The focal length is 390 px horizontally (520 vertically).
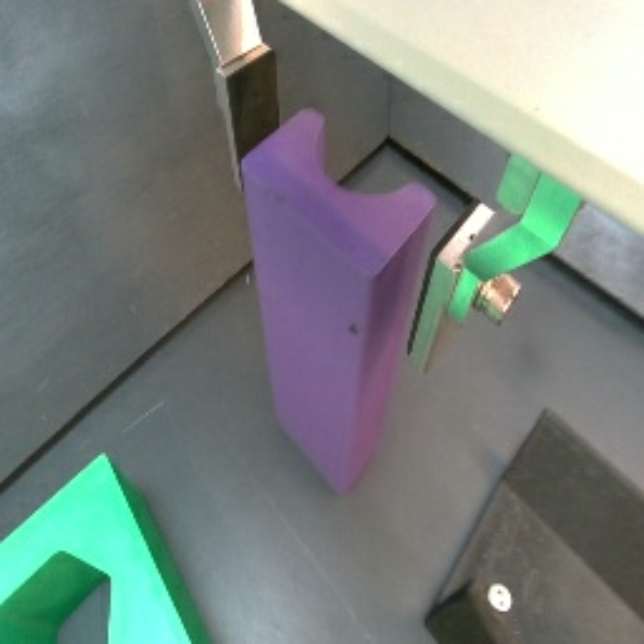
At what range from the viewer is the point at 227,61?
5.24 inches

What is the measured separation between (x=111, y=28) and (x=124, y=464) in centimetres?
20.8

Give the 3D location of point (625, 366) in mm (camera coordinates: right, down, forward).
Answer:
(216, 23, 270)

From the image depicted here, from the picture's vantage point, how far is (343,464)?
203 millimetres

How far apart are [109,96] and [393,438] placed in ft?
0.80

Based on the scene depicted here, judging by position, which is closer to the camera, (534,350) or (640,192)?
(640,192)

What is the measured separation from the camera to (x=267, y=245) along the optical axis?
14.7 centimetres

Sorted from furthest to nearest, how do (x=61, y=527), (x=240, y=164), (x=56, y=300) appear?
(x=56, y=300) → (x=61, y=527) → (x=240, y=164)

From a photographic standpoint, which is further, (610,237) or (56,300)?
(610,237)

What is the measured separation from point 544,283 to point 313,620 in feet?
0.81

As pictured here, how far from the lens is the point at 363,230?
4.72 inches

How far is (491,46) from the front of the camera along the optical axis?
2.54 inches

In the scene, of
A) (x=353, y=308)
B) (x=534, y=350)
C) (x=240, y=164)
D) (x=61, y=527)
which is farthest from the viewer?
(x=534, y=350)

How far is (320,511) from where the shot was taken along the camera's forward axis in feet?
0.75

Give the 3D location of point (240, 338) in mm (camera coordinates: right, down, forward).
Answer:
(-53, 9, 283)

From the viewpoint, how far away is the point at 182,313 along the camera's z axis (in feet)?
0.92

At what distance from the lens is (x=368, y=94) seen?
35.7 cm

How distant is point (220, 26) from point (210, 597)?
0.664 ft

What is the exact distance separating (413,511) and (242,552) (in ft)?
0.33

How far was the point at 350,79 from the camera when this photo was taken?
1.135 feet

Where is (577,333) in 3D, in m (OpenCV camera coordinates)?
(0.191, 0.006, 0.282)

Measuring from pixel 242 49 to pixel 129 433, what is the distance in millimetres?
195

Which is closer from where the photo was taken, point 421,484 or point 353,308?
point 353,308
